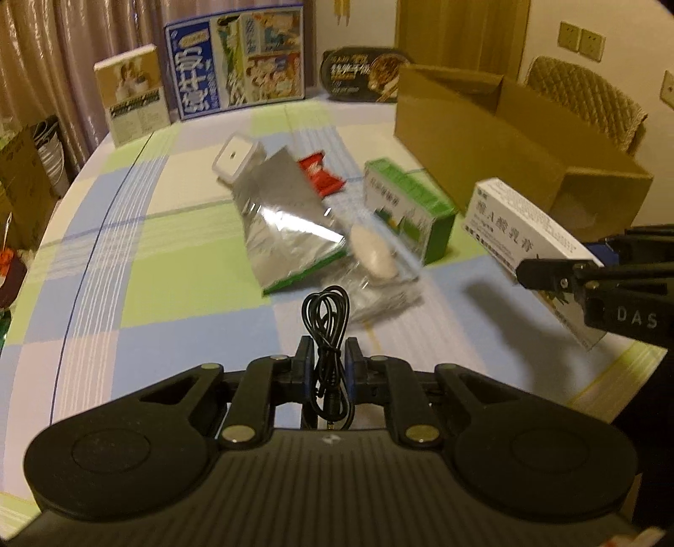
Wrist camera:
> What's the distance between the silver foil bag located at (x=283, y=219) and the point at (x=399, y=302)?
0.122 meters
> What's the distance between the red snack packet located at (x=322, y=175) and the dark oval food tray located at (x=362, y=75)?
0.370 meters
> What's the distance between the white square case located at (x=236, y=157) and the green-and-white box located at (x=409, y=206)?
0.224 meters
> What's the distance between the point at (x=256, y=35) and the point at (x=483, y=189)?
0.561 meters
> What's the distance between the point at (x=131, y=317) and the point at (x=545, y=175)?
0.377 meters
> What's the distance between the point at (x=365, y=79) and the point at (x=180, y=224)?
0.492 meters
